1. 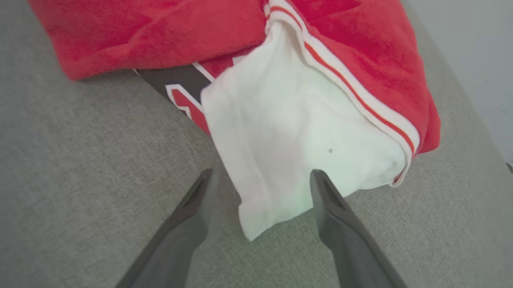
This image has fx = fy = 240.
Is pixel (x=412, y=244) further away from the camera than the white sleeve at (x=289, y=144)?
Yes.
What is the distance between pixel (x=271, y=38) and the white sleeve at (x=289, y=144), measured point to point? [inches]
Roughly 2.1 inches.
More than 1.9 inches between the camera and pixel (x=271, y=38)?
Yes.
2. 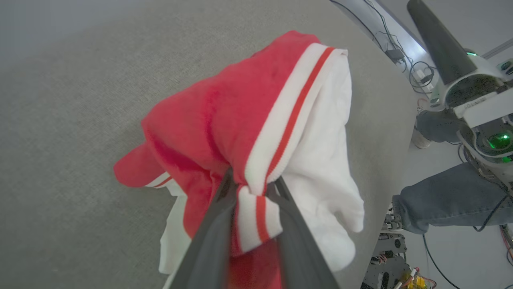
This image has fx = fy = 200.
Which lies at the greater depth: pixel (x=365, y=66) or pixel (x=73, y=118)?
Pixel (x=365, y=66).
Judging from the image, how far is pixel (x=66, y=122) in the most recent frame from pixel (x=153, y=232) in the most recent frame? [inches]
Roughly 5.7 inches.
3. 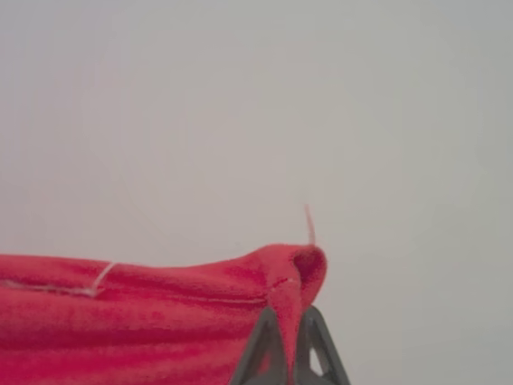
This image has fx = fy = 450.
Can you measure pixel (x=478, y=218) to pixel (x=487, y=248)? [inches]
Roughly 1.0 inches.
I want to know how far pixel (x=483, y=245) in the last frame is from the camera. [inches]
Roughly 13.5 inches.
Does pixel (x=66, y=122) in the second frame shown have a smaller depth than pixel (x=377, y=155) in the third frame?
Yes.
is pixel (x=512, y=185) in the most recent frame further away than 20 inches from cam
No.
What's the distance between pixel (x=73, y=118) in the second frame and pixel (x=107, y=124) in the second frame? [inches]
Roughly 1.3 inches.
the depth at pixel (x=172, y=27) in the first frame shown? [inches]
Roughly 4.1 inches.
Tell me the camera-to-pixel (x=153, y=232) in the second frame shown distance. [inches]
Roughly 7.3 inches.
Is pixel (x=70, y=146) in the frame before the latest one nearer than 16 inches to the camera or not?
Yes.
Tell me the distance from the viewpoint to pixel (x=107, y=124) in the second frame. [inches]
Roughly 8.3 inches.
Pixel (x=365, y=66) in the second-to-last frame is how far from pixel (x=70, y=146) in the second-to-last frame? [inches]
Roughly 20.7 inches.
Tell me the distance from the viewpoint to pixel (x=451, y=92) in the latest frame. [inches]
Roughly 13.4 inches.
